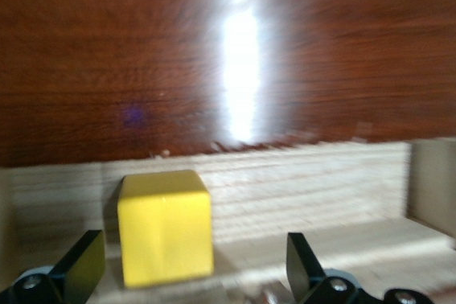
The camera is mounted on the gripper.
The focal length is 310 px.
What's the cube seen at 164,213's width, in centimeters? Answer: 4.6 centimeters
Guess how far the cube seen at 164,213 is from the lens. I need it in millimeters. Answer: 158 millimeters
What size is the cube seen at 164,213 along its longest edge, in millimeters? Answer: 65 millimeters
